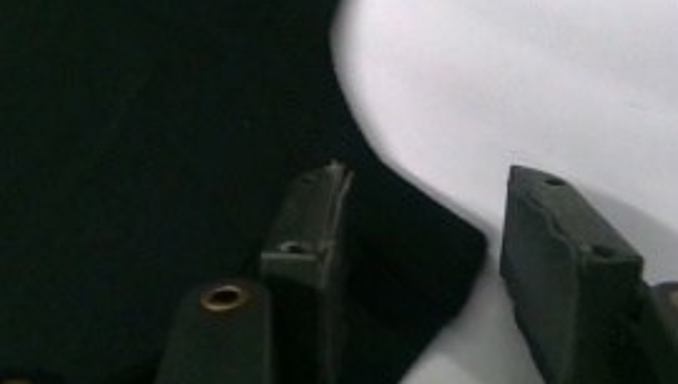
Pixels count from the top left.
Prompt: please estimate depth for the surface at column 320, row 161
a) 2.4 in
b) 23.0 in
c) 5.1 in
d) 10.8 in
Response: c

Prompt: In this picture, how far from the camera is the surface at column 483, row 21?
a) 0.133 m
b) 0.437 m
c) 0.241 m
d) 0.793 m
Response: a

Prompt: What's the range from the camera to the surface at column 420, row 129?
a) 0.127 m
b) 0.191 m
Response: a

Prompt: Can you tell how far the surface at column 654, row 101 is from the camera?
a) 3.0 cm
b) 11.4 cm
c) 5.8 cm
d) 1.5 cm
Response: b

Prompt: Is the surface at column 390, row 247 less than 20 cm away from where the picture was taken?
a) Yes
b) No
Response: a

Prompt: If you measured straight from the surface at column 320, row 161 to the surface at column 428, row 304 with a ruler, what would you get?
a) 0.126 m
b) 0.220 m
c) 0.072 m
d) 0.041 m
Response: d

